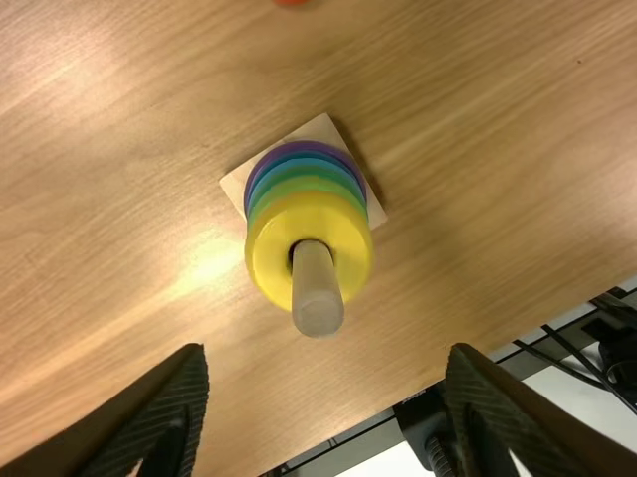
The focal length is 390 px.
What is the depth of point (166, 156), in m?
0.268
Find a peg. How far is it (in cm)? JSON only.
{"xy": [317, 301], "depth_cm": 11.3}
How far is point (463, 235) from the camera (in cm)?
29.4
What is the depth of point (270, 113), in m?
0.265
